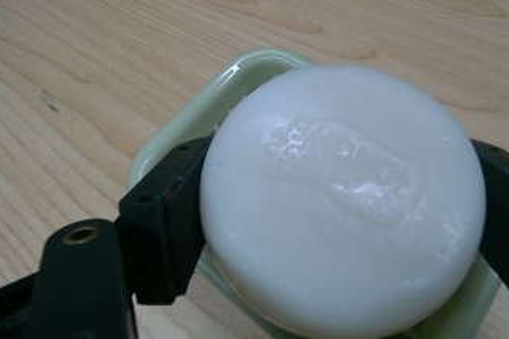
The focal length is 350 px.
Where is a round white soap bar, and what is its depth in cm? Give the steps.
Position in the image: (344, 193)
Edges: (201, 202), (484, 202)
Size in pixels = 484 - 201 = 283 px
Real size ≈ 6.2 cm
Distance from the camera = focal length × real size / size in pixels = 350 × 6.2 / 283 = 7.7 cm
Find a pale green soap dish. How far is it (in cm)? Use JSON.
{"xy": [260, 64], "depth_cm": 14.2}
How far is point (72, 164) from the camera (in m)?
0.161
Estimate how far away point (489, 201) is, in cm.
8.2
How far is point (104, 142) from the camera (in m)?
0.165
